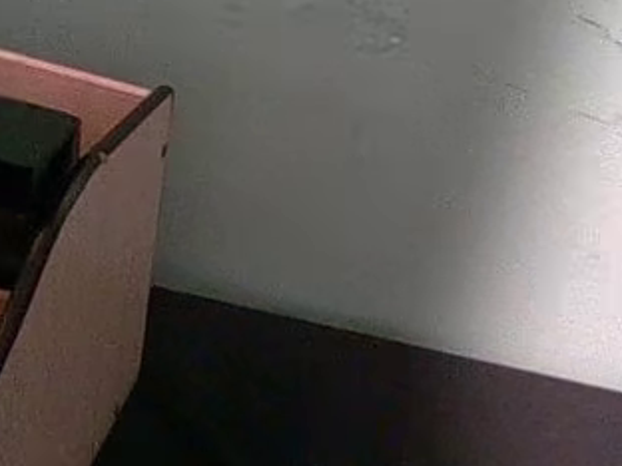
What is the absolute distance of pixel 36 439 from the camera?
0.239 meters

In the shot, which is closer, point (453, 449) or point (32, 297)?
point (32, 297)

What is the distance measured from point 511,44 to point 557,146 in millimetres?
57

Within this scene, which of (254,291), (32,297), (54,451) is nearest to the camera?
(32,297)

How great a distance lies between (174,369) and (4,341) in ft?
0.570

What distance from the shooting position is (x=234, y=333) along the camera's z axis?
1.322ft

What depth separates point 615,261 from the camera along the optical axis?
0.408m

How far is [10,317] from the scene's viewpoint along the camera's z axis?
0.203m

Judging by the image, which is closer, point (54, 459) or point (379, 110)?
point (54, 459)

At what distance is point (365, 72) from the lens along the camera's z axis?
376mm

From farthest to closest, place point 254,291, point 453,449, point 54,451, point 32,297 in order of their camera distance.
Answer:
point 254,291, point 453,449, point 54,451, point 32,297

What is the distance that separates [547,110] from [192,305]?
0.205 m

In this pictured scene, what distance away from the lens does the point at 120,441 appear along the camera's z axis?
326 millimetres

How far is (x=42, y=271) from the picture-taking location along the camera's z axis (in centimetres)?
21.0

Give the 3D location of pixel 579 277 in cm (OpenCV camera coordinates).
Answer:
(14.6, 2.4, 41.5)

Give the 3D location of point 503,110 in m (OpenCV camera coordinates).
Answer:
(0.094, -0.059, 0.377)

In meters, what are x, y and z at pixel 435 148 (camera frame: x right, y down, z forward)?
(0.062, -0.042, 0.390)

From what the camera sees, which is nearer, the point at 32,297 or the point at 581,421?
the point at 32,297

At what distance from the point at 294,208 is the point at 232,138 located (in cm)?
4.7

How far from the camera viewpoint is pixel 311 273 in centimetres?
43.2

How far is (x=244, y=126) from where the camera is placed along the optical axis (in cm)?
39.6

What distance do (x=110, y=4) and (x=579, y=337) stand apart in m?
0.298

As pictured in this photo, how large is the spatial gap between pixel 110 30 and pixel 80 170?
172mm
